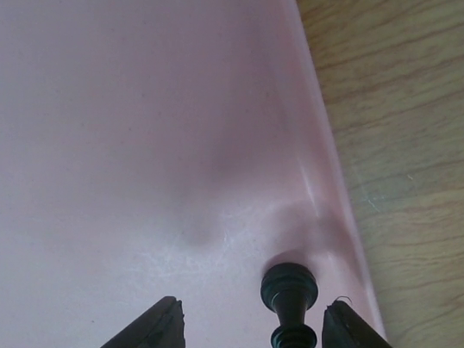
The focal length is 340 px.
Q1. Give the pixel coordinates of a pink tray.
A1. x=106, y=165

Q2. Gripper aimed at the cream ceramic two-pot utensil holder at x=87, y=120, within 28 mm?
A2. not found

